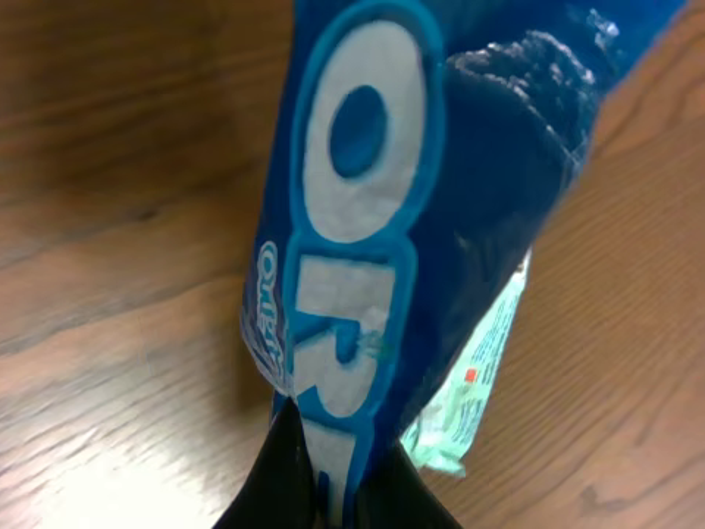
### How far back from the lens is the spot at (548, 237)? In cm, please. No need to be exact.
25 centimeters.

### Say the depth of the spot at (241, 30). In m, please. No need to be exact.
0.17 meters.

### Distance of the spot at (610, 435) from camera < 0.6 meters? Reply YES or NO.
YES.

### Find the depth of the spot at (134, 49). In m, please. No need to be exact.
0.15 meters.

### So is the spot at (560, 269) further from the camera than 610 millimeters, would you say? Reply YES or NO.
NO.

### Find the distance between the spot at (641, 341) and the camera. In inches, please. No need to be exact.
12 inches.

